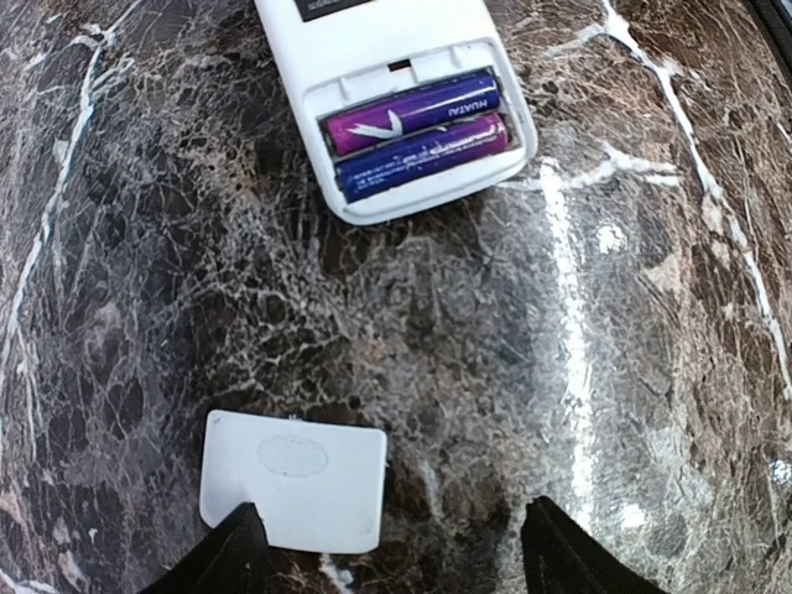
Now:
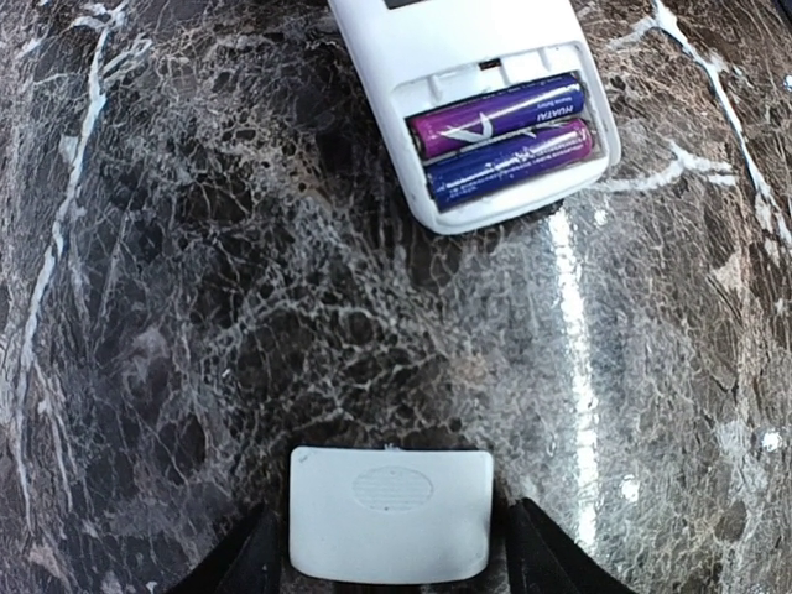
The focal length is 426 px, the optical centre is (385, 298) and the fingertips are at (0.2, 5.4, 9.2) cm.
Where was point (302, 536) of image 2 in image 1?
[211, 492]
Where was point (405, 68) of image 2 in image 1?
[314, 73]
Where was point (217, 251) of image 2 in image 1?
[166, 240]
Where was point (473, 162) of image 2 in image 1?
[382, 157]
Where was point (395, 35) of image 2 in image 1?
[308, 44]
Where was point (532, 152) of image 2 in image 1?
[442, 146]
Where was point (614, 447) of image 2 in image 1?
[521, 442]
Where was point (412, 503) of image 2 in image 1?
[308, 471]
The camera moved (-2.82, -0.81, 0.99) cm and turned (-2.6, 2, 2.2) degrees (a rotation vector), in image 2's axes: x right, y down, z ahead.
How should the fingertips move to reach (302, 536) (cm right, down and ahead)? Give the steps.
In image 1: (211, 492)
Lens distortion: too large to triangulate
Depth by eye ≈ 8.9 cm
Right of the camera ≈ -2.0 cm
Down from the camera ≈ 5.7 cm
Offset = (right, down, depth) - fingertips = (-2.0, 5.7, 8.9) - (0.2, 5.4, 9.2) = (-2.2, 0.3, -0.3) cm
Between the fingers? maybe
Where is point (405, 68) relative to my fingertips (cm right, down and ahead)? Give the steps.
In image 1: (314, 73)
Lens distortion: too large to triangulate
Depth by eye ≈ 7.6 cm
Right of the camera ≈ 0.4 cm
Down from the camera ≈ -4.6 cm
Offset = (right, down, depth) - fingertips = (0.4, -4.6, 7.6) - (0.2, 5.4, 9.2) = (0.2, -10.0, -1.6) cm
Between the fingers? no
